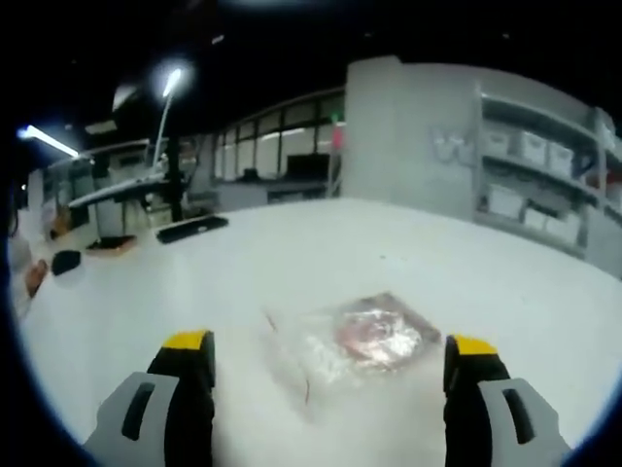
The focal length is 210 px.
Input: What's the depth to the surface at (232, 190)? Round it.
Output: Approximately 220 cm.
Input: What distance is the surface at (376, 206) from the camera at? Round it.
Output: Approximately 89 cm.
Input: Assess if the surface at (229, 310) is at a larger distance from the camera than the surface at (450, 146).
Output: No.
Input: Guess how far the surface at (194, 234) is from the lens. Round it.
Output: Approximately 38 cm.
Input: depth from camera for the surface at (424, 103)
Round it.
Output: Approximately 201 cm.
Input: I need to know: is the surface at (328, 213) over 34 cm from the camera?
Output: Yes.
